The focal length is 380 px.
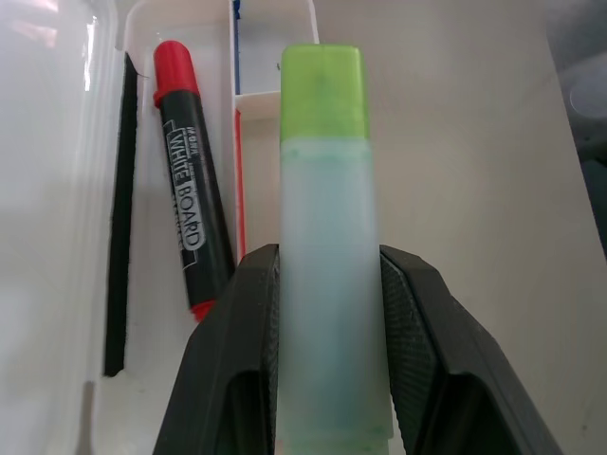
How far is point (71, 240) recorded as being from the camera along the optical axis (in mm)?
130

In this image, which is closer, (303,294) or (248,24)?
(303,294)

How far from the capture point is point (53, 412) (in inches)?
4.33

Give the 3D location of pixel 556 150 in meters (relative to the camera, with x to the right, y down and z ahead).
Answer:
(0.099, -0.031, 0.145)

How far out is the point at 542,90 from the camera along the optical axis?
15.3 cm

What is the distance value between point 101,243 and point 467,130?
14.7cm

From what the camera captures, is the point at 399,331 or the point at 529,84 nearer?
the point at 399,331

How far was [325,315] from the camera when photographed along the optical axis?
8.1 centimetres

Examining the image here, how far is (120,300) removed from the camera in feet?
0.44

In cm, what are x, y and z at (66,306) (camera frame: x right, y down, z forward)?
(-7.7, 2.6, 12.2)

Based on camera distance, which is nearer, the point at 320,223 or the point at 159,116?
the point at 320,223

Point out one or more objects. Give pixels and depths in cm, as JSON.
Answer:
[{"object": "green-capped marker", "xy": [327, 237], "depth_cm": 8.6}, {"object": "red marker", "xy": [189, 223], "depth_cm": 12.8}]

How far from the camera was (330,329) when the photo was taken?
0.08 metres

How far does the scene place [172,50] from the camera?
0.519 ft

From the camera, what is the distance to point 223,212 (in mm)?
140

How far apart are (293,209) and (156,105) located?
3.78 inches

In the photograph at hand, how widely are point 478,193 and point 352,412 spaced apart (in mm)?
100

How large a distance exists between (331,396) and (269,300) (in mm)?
25
